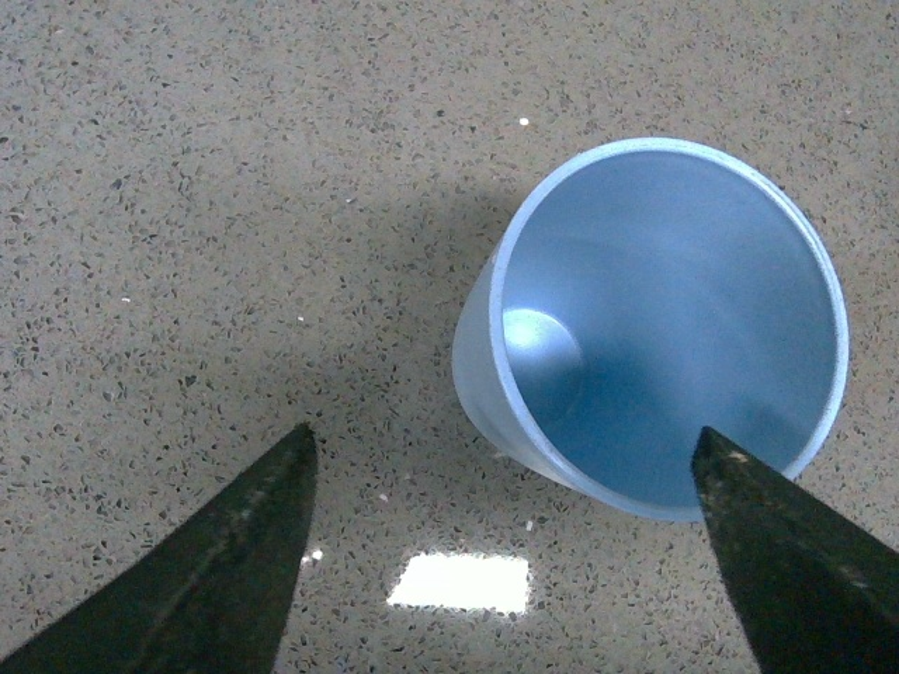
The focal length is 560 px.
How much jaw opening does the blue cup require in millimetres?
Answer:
77 mm
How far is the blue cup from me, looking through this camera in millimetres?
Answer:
166 mm
